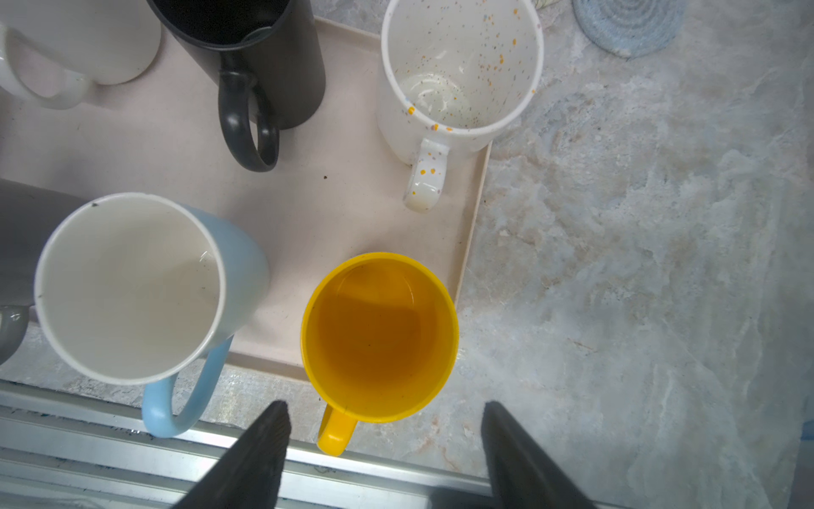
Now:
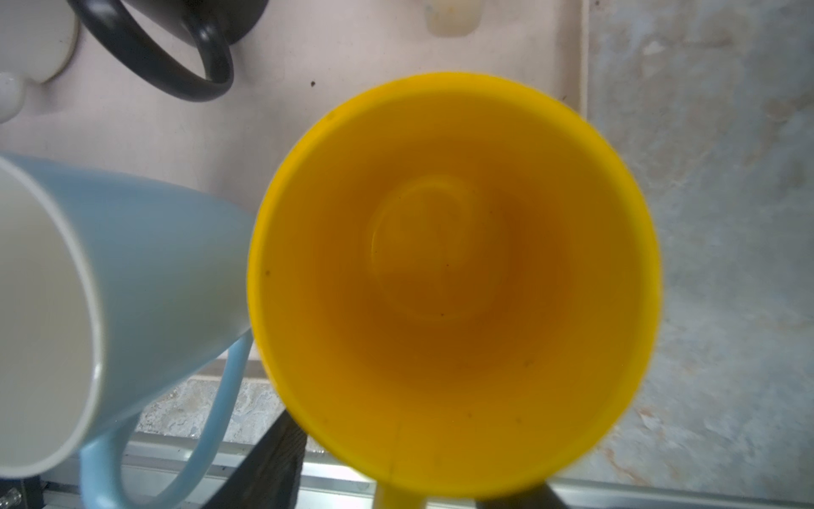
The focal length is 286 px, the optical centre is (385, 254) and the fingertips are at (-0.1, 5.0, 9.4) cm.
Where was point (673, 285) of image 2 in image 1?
[491, 356]
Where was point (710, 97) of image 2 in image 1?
[522, 265]
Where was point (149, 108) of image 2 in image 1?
[193, 140]
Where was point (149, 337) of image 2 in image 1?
[227, 321]
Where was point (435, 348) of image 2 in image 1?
[365, 363]
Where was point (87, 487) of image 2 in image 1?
[147, 403]
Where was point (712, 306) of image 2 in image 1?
[506, 371]
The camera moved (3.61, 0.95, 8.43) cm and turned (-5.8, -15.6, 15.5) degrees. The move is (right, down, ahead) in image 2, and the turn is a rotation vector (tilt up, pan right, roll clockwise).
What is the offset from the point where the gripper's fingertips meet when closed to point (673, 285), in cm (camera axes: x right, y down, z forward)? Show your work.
Match in image 1: (491, 356)
Lens distortion: small
Without the rotation = (491, 356) rotated by (5.8, 15.6, -15.5) degrees = (611, 291)
Shift in x = 611 − 673 = -62 px
Pixels from centre = 611 − 385 = 226 px
Depth = (focal length × move right − pixels from centre × move ahead) / shift = (286 × 3.61 − 226 × 8.43) / (-62) = (1032.46 − 1905.18) / (-62) = -872.72 / (-62) = 14.1 cm
Right of the camera ≈ 14.3 cm
Down from the camera ≈ 1.4 cm
Offset = (right, down, depth) − fingertips = (14.3, 1.4, 14.1) − (-0.1, 5.0, 9.4) = (14.4, -3.6, 4.7) cm
If I closed now, would that point be between the fingertips? no
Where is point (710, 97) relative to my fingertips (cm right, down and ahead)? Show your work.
Match in image 1: (522, 265)
Lens distortion: small, but non-square pixels can throw off triangulation
Depth ≈ 12.7 cm
Right of the camera ≈ 14.5 cm
Down from the camera ≈ -6.5 cm
Offset = (right, down, depth) − fingertips = (14.5, -6.5, 12.7) − (-0.1, 5.0, 9.4) = (14.6, -11.5, 3.3) cm
If I closed now, would that point be between the fingertips? no
